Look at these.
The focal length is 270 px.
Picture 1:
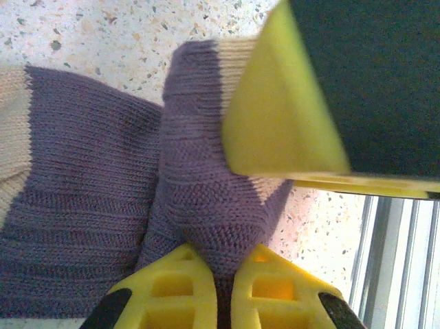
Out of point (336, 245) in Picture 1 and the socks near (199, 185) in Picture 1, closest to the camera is the socks near (199, 185) in Picture 1.
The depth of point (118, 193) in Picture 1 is 98 millimeters.
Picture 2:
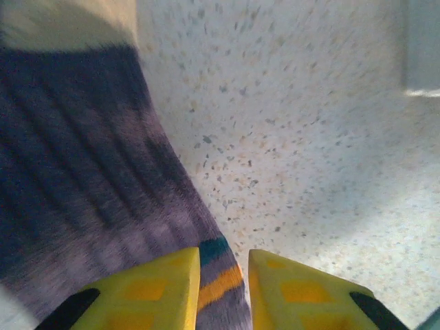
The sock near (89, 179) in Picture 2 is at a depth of 107 millimeters.
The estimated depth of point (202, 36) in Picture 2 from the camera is 124 millimeters.
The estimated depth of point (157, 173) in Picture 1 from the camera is 105 millimeters.
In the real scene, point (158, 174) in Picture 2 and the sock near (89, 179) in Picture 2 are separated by 28 millimeters, point to point.
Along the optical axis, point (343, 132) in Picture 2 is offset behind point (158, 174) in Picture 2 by 60 millimeters.
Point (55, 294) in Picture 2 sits 107 millimeters from the camera.
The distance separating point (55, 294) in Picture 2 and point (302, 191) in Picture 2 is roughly 139 millimeters.
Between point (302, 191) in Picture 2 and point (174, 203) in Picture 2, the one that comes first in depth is point (174, 203) in Picture 2.
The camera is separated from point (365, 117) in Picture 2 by 189 millimeters.
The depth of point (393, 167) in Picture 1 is 41 millimeters.
